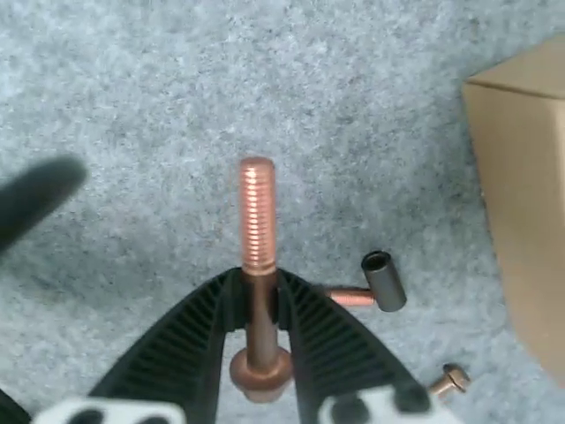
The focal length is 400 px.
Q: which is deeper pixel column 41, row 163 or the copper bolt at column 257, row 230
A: pixel column 41, row 163
